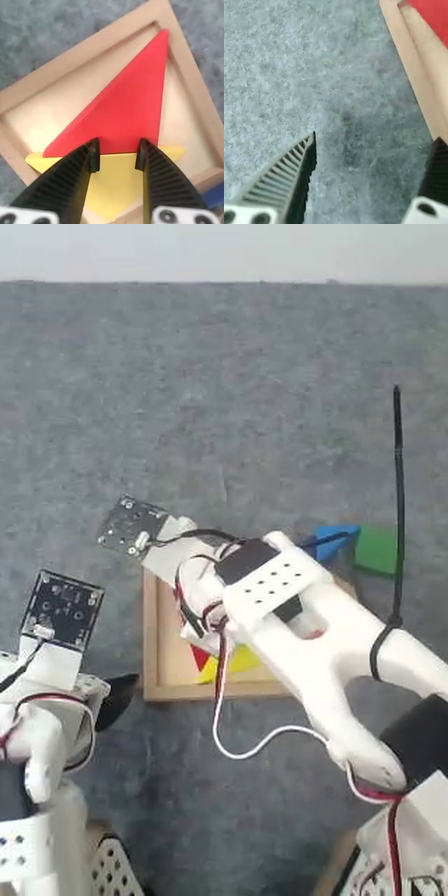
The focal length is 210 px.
measured distance the yellow triangle at (116, 177) to the red triangle at (125, 112) (cm)	4.5
nearer of the yellow triangle at (116, 177) and the square wooden tray at (70, 64)	square wooden tray
the red triangle at (125, 112) distance from viewpoint (cm)	12.4
estimated depth of point (121, 74) (cm)	11.8
depth reading for point (67, 129) (cm)	12.6
